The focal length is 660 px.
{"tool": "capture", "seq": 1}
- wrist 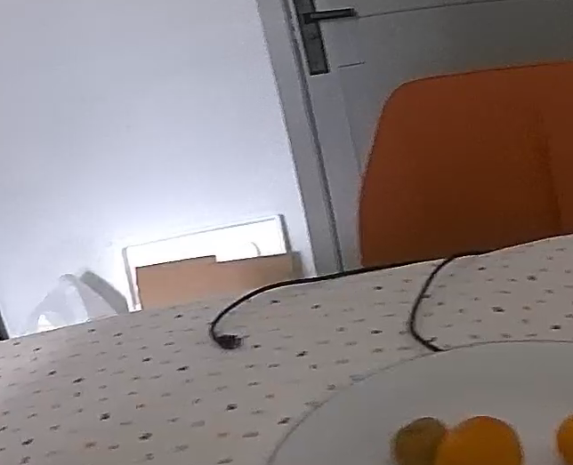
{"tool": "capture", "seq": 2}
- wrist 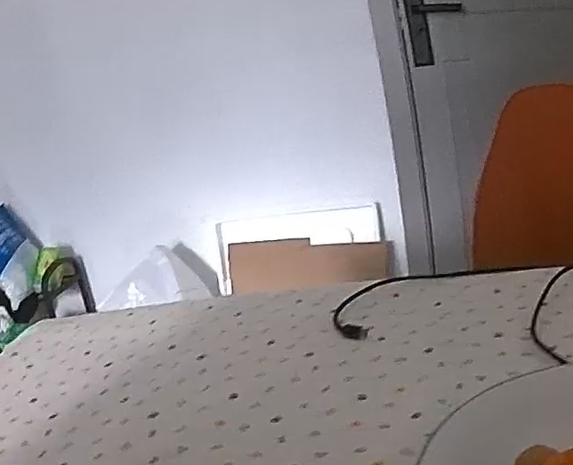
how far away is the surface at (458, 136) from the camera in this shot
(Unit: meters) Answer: Approximately 1.71 metres.
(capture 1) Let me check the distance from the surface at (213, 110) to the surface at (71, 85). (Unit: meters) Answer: Approximately 0.41 metres.
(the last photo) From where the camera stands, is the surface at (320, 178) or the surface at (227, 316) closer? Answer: The surface at (227, 316).
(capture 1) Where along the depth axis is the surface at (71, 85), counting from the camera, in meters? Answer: Approximately 1.78 metres.
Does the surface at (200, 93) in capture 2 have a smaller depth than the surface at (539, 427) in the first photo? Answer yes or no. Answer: No.
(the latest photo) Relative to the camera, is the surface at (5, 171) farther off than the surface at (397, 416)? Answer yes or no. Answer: Yes.
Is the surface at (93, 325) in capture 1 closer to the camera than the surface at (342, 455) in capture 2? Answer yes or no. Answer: No.
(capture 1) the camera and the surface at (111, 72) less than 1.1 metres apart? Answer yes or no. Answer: No.
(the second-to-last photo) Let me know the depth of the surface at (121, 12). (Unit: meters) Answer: Approximately 1.72 metres.
